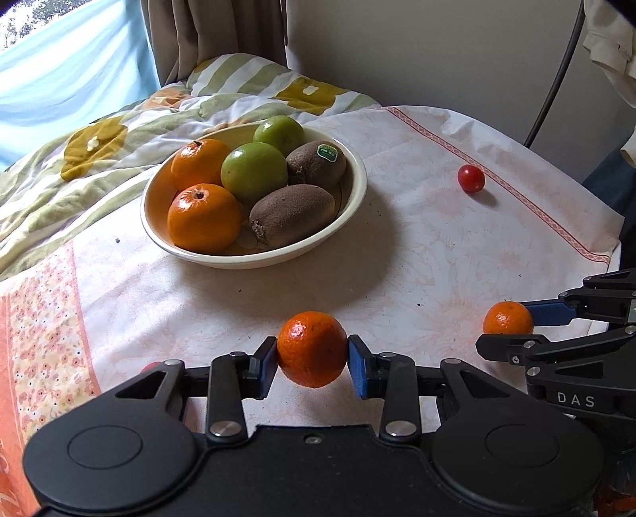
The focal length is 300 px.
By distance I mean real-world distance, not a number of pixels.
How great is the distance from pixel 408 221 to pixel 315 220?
0.321ft

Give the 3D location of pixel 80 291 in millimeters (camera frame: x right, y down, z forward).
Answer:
(-212, 14, 209)

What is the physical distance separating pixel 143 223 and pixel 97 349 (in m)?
0.11

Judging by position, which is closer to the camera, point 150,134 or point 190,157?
point 190,157

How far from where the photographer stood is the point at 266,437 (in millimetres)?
60

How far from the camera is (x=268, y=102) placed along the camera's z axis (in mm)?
726

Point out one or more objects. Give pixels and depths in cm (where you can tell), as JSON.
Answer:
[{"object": "small red tomato", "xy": [471, 178], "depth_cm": 27.1}, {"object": "mandarin", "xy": [312, 349], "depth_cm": 13.0}, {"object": "cream bowl", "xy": [356, 201], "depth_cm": 21.6}, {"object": "flowered quilt", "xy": [72, 159], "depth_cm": 62.2}, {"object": "dark cable", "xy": [559, 76]}]

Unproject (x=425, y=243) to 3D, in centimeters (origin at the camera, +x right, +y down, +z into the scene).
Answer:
(9.6, -2.8, 24.1)

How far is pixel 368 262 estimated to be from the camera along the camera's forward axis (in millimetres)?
228

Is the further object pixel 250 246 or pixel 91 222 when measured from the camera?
pixel 91 222

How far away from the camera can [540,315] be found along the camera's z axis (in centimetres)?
16.3

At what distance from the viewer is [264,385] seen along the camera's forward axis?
107mm

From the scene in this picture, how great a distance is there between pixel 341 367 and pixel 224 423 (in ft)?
0.27

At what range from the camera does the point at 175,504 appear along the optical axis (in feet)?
0.12

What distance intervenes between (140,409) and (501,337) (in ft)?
0.60

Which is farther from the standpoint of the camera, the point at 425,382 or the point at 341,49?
the point at 341,49

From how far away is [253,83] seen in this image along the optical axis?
33.90 inches

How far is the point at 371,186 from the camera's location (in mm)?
284
